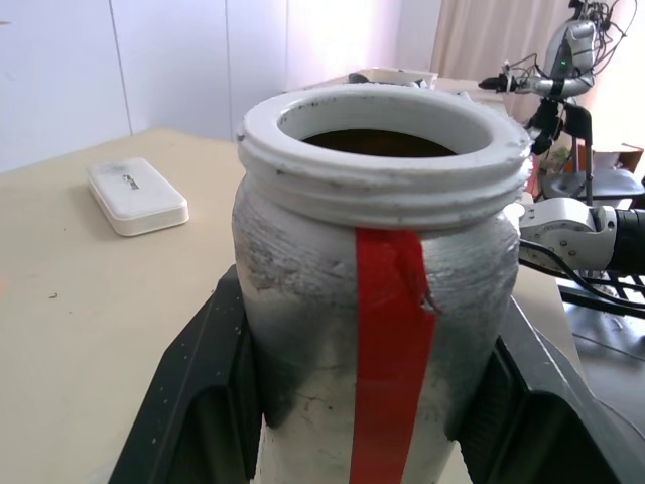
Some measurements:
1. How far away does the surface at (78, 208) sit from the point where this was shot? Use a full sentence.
From the viewpoint of this photo, the surface at (78, 208) is 496 mm away.
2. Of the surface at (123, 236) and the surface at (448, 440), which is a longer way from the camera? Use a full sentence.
Of the two, the surface at (123, 236) and the surface at (448, 440), the farther is the surface at (123, 236).
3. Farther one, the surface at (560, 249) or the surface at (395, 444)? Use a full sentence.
For the surface at (560, 249) versus the surface at (395, 444), the deeper object is the surface at (560, 249).
